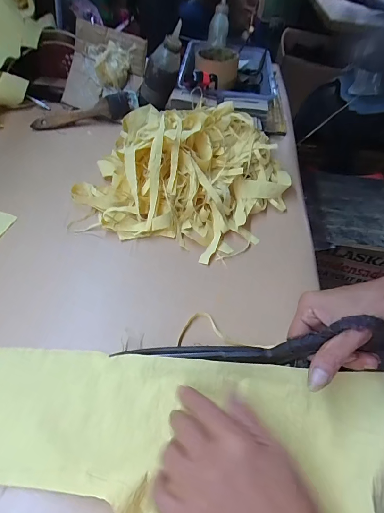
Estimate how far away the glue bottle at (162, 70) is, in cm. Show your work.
Edge pixels: (179, 19), (155, 108)
Physical span ~ 14.8 cm
Apparent span = sqrt((179 - 155)**2 + (108 - 19)**2) = 92 px
Focal length ~ 310 px
Depth = focal length * physical span / apparent span = 310 * 14.8 / 92 = 49.9 cm
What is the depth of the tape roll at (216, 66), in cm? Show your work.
Edge pixels: (195, 67), (237, 67)
Physical span ~ 8.6 cm
Apparent span = 237 - 195 = 42 px
Depth = focal length * physical span / apparent span = 310 * 8.6 / 42 = 63.5 cm
